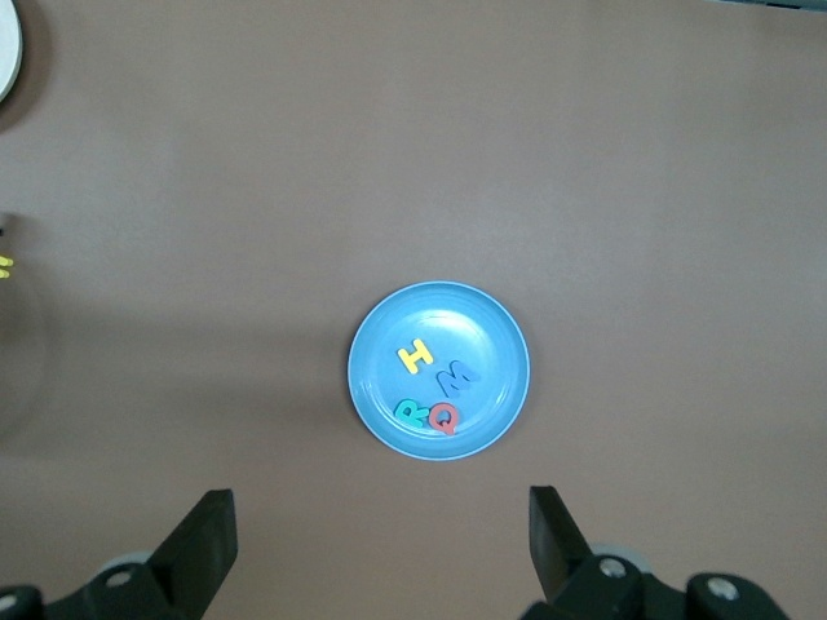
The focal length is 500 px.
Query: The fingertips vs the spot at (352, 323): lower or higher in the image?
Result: lower
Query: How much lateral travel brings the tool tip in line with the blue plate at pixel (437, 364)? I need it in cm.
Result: right: 3.8 centimeters
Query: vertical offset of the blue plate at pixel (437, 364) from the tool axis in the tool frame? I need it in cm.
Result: down: 4.5 centimeters
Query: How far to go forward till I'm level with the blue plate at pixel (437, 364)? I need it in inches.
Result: 15.4 inches
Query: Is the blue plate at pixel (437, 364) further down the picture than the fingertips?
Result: no
